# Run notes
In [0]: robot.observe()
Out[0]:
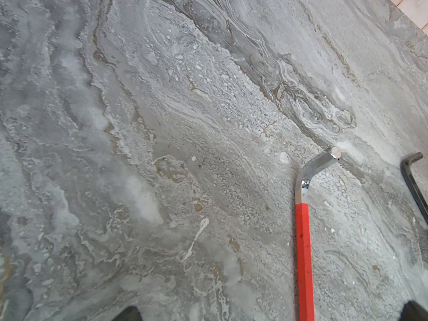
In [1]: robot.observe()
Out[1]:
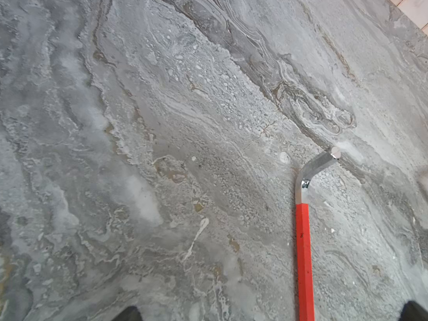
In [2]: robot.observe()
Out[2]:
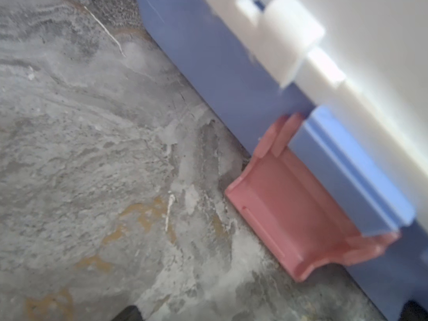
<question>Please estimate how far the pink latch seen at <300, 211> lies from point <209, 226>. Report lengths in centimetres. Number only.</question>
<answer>4</answer>
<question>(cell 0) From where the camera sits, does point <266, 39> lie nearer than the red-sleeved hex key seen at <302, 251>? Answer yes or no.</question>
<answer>no</answer>
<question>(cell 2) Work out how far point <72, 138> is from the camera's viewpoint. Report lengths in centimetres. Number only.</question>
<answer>13</answer>
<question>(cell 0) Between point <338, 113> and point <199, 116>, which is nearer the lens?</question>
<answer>point <199, 116></answer>
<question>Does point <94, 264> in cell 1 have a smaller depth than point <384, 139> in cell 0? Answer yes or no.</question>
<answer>yes</answer>
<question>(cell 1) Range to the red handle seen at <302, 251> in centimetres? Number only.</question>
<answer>18</answer>
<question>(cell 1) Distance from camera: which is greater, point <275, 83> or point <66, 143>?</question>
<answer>point <275, 83></answer>
